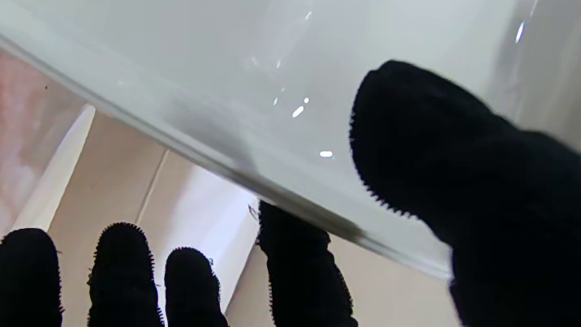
* **sensor-to-surface at x=331, y=284 distance:** 10.7 cm.
* **the surface at x=15, y=133 depth (from camera):** 26.2 cm.
* **the surface at x=88, y=116 depth estimate:** 31.7 cm.
* **the surface at x=0, y=224 or the surface at x=2, y=96 farther away:** The surface at x=0, y=224.
* **viewer distance to the surface at x=50, y=206:** 29.2 cm.
* **estimated 3D distance, the surface at x=238, y=256 to the surface at x=88, y=116:** 16.0 cm.
